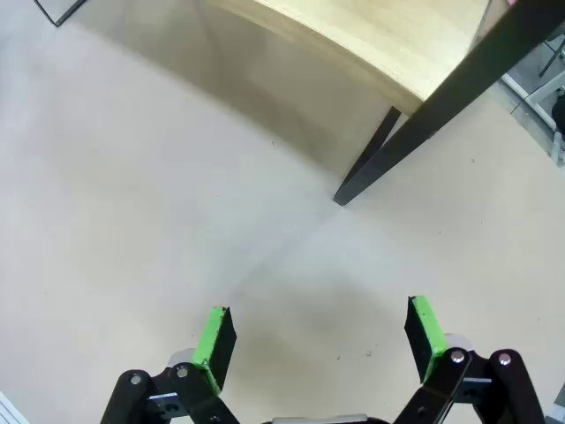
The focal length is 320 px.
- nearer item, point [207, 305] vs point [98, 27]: point [207, 305]
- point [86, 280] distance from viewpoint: 20.1cm
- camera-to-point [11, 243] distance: 20.5cm
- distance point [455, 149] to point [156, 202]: 22.2cm
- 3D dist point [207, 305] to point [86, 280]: 9.3cm
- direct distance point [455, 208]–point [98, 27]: 34.9cm
